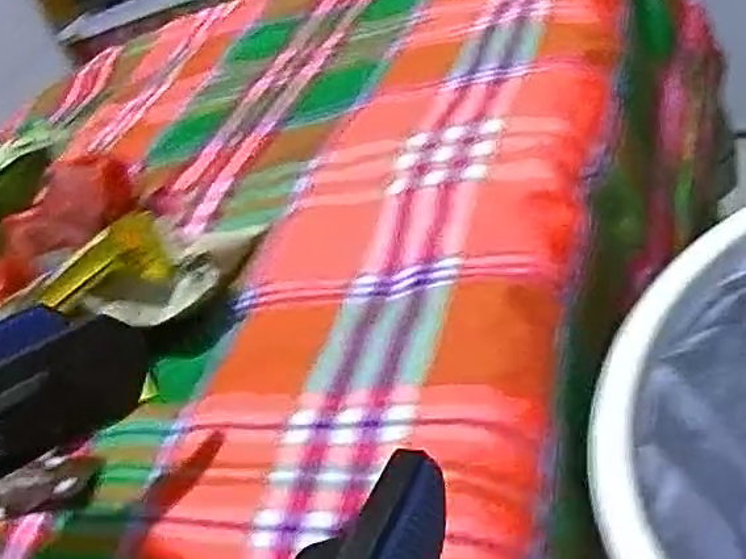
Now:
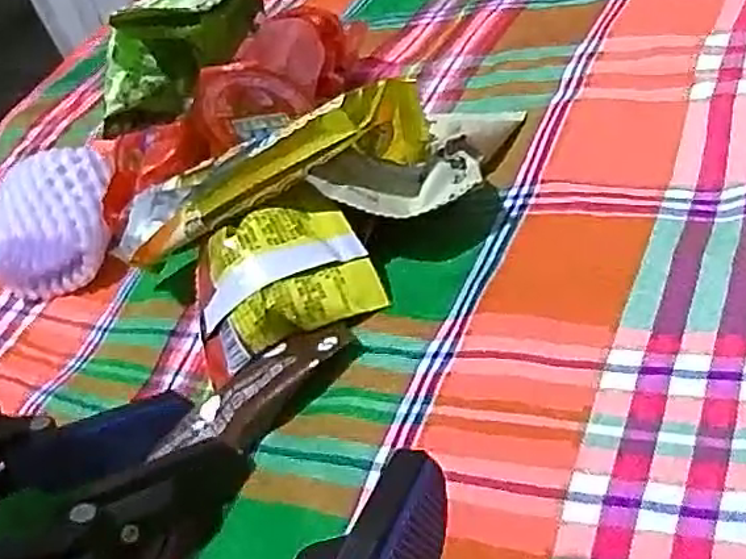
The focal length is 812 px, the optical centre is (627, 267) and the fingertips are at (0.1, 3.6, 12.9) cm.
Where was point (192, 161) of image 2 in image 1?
[9, 293]
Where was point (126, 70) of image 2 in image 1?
out of view
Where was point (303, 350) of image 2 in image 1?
[74, 441]
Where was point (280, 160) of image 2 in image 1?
[65, 286]
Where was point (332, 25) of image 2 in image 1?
[118, 167]
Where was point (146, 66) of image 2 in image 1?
out of view
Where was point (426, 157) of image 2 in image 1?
[176, 273]
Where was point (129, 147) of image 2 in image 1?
out of view
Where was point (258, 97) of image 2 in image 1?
[49, 237]
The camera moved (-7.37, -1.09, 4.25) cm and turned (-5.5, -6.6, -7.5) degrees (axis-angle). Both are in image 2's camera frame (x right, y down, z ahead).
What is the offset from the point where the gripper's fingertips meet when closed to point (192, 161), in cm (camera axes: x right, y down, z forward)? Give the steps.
Same point in image 1: (9, 293)
Lens distortion: too large to triangulate
Estimated depth ≈ 27.1 cm
Right of the camera ≈ -16.3 cm
Down from the camera ≈ -4.0 cm
From the fingertips = (right, down, depth) - fingertips = (-16.3, -4.0, 27.1) - (0.1, 3.6, 12.9) = (-16.4, -7.6, 14.2) cm
If I closed now, would that point be between the fingertips? no
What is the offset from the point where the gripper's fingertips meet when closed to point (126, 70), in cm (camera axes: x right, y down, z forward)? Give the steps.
Same point in image 1: out of view, so can't triangulate
Estimated depth ≈ 23.1 cm
Right of the camera ≈ -17.0 cm
Down from the camera ≈ -6.7 cm
From the fingertips = (right, down, depth) - fingertips = (-17.0, -6.7, 23.1) - (0.1, 3.6, 12.9) = (-17.1, -10.3, 10.2) cm
If I closed now, would that point be between the fingertips? no
